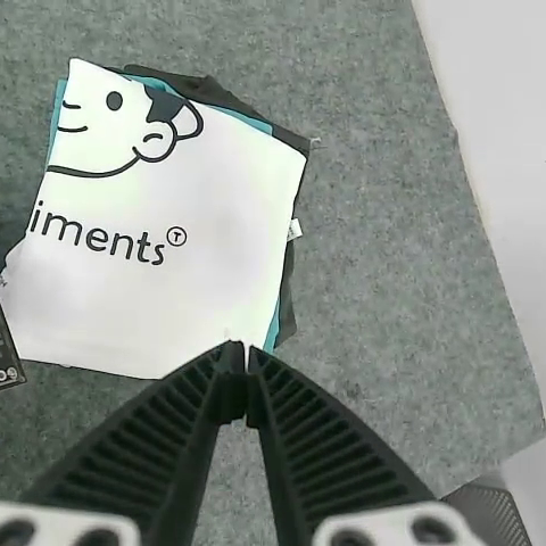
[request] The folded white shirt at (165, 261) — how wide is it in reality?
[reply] around 13.9 cm
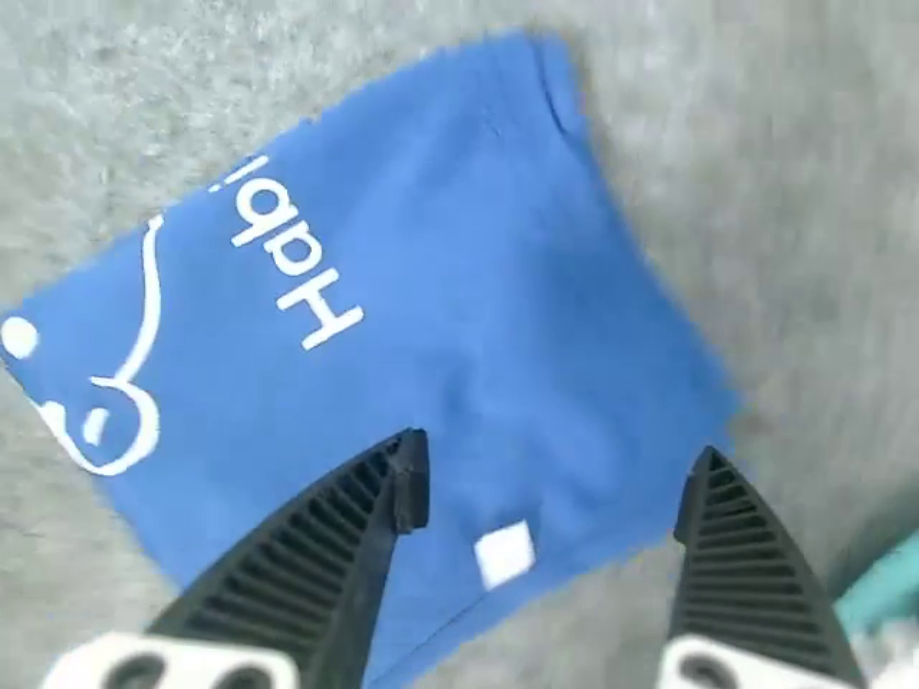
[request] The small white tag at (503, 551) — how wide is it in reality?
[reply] around 1.9 cm
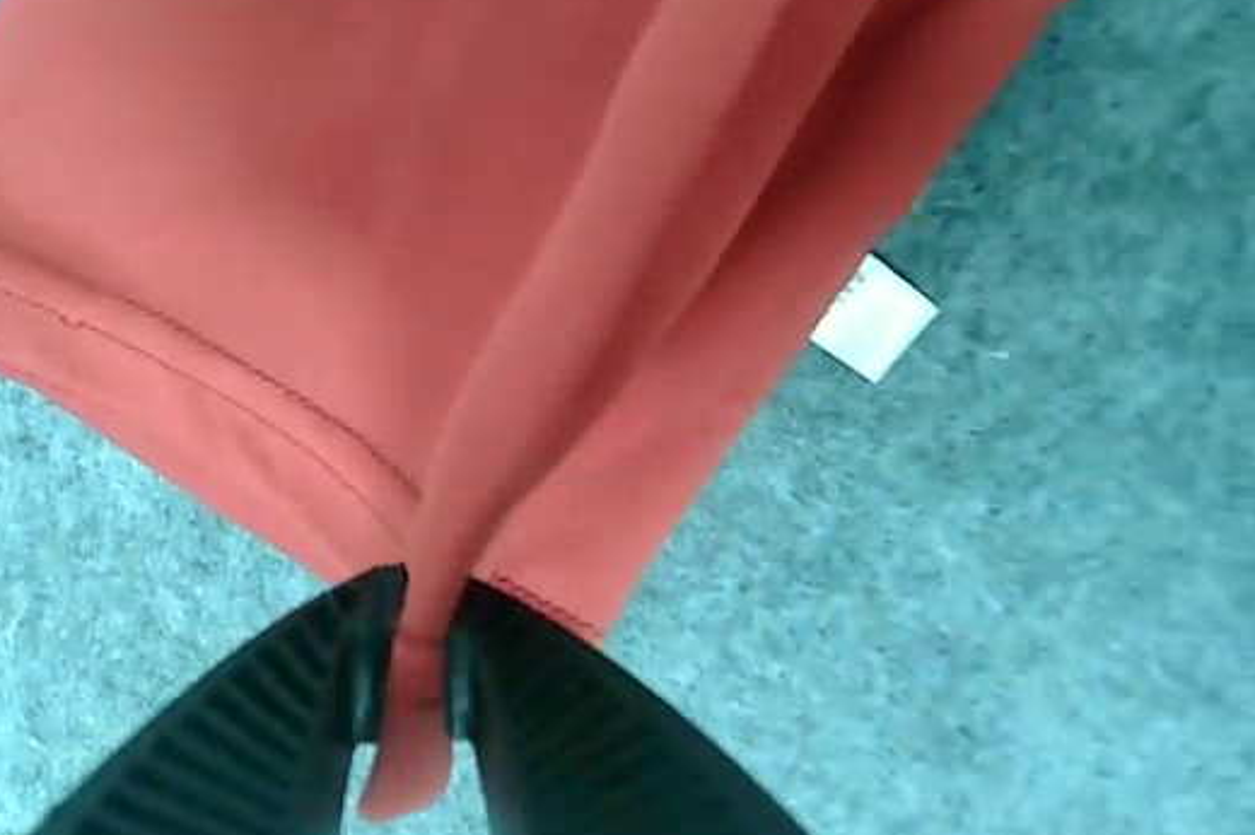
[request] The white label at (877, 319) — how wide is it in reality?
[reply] around 1.3 cm
